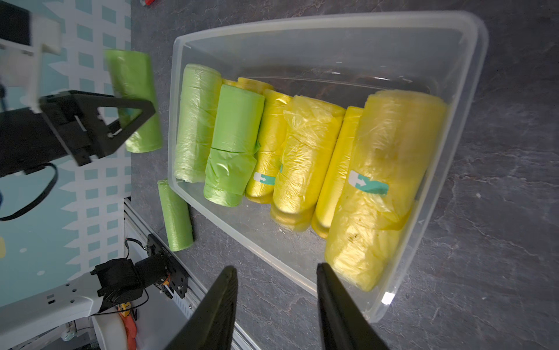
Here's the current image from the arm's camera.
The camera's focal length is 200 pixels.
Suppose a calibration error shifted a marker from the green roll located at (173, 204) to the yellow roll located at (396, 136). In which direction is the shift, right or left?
right
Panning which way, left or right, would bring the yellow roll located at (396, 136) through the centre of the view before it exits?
right
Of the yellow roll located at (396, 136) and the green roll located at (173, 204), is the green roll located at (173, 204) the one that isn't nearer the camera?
yes
